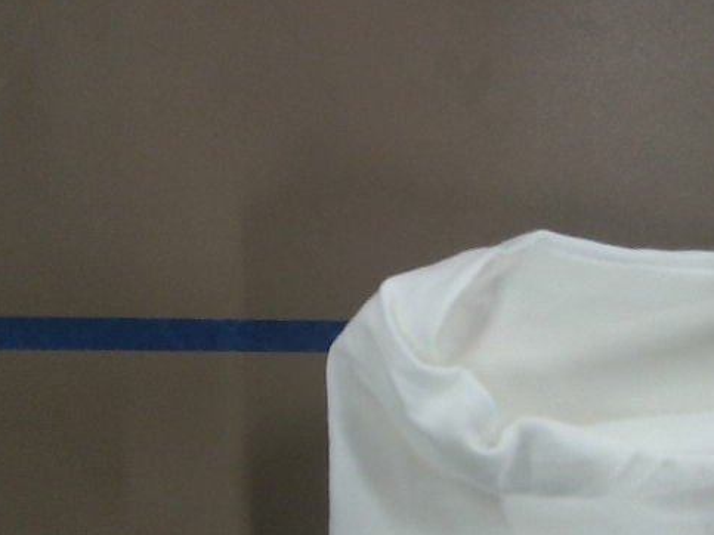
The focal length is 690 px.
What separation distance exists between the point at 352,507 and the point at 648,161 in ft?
0.480

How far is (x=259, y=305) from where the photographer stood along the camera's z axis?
216mm

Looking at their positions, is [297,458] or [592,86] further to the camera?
[592,86]

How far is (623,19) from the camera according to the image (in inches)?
9.28

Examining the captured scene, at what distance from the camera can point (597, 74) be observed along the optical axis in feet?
0.760

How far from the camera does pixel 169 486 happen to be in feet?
0.673

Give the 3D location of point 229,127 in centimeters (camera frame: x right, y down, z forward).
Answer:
(-4.1, -4.6, 22.6)

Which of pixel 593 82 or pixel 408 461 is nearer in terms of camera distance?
pixel 408 461

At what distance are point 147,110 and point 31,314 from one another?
0.242 ft

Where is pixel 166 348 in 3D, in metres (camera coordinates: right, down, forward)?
(-0.058, 0.025, 0.211)

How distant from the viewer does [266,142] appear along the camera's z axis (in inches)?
8.87

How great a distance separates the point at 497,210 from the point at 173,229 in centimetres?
10.4

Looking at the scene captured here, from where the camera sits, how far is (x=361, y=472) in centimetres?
19.8

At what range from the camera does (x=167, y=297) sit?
0.215m

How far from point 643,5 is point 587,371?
130mm

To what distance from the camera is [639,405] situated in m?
0.206

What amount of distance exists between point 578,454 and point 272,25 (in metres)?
0.166

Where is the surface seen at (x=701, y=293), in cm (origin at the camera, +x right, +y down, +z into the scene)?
(10.5, 0.8, 20.8)

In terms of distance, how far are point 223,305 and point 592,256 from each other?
0.373 feet

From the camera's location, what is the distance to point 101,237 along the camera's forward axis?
218 mm
